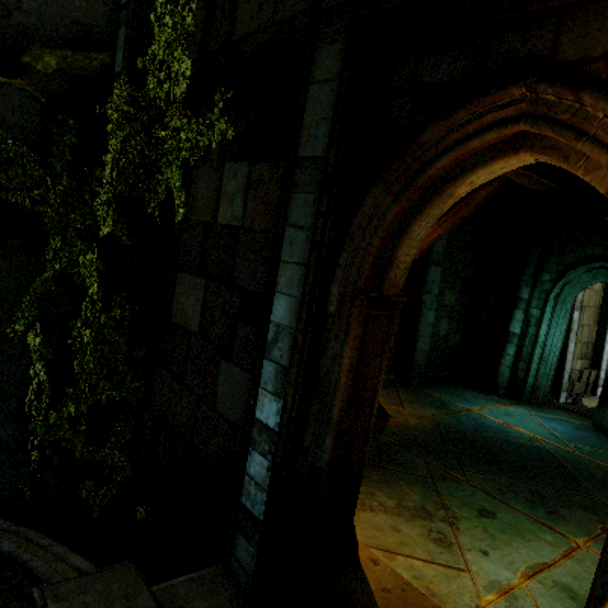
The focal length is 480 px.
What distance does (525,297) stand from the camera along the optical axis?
47.6ft

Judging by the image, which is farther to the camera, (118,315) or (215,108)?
(118,315)

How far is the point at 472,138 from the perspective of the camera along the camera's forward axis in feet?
11.4

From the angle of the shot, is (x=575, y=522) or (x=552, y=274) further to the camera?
(x=552, y=274)

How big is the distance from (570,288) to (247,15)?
1178cm

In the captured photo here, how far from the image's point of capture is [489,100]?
333cm

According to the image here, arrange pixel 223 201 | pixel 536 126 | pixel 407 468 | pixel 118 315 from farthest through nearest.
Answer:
pixel 407 468, pixel 118 315, pixel 223 201, pixel 536 126

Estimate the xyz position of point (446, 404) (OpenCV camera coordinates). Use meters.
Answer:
(3.73, 2.68, 12.80)

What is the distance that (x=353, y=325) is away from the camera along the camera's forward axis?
4240 millimetres

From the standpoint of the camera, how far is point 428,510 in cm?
699

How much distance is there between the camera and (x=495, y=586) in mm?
5525

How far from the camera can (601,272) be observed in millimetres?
13329

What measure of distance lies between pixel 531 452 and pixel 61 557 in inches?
356

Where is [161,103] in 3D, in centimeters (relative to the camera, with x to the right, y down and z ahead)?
(-206, -285, 699)

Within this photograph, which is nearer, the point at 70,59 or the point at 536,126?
the point at 536,126

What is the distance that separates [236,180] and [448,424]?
7.94 metres

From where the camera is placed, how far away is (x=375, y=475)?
7.81 metres

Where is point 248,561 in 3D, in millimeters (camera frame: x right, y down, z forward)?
(-580, 2685, 4885)

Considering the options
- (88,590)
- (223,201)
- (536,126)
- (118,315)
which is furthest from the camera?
(118,315)

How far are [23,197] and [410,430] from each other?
336 inches

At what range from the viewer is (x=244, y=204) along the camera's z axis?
5745mm

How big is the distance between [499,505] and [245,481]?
464 centimetres

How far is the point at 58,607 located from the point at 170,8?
697 cm
